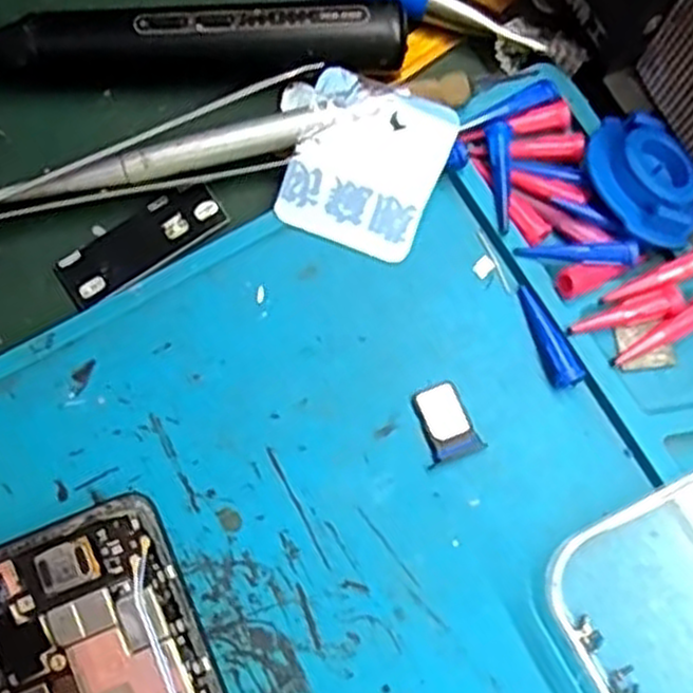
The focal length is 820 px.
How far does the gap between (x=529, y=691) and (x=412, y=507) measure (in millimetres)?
50

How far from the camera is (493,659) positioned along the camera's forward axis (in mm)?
188

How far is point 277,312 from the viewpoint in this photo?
0.208 meters

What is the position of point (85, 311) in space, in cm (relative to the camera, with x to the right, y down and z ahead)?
(-6.6, -0.9, 20.5)

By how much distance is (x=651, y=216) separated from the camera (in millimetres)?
202

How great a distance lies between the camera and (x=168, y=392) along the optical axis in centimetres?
20.1

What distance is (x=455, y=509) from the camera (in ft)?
0.644

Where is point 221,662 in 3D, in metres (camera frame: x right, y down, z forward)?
(-0.029, 0.073, 0.185)

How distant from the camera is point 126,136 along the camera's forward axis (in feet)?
0.678

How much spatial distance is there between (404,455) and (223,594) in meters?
0.054

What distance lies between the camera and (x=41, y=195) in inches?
8.30

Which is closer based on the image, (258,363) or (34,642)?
(34,642)

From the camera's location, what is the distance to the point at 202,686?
7.04 inches

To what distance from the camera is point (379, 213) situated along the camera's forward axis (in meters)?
0.212

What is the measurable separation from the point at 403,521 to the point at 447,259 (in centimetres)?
6.7

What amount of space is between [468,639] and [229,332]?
94mm

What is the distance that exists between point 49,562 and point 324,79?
13.5cm

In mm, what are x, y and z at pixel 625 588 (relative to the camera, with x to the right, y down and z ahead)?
(65, 57, 191)

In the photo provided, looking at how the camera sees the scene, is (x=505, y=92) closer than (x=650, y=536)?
No

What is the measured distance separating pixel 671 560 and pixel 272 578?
94 millimetres

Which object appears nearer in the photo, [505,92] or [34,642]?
[34,642]
